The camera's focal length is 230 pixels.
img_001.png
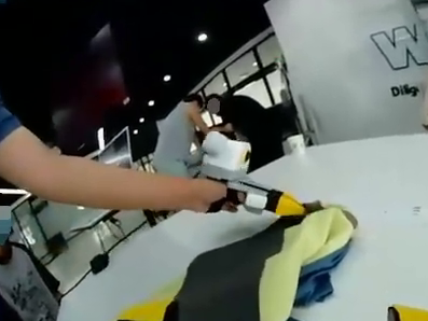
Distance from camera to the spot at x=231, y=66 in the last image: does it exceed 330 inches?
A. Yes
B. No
B

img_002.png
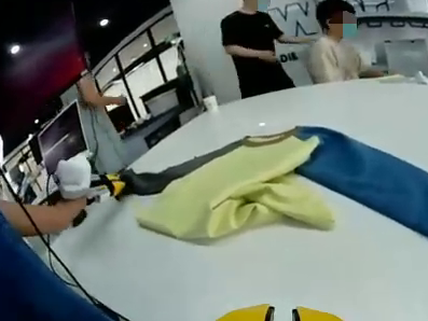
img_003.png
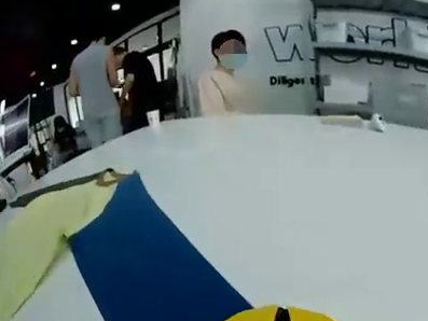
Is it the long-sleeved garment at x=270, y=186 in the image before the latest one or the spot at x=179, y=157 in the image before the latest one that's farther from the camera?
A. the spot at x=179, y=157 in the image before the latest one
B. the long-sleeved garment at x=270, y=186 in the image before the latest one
A

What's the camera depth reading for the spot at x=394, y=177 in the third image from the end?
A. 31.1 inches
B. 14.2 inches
B

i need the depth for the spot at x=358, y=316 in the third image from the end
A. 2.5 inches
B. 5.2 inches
B

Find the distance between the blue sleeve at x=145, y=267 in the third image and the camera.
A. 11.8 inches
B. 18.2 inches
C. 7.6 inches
C

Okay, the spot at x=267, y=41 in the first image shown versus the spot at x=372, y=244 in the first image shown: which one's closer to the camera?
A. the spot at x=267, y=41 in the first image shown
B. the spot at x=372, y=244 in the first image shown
B

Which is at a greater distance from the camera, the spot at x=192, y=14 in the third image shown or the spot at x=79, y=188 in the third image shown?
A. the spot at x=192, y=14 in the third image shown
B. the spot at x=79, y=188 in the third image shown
A

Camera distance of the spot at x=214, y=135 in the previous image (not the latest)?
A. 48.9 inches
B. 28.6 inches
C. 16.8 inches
B

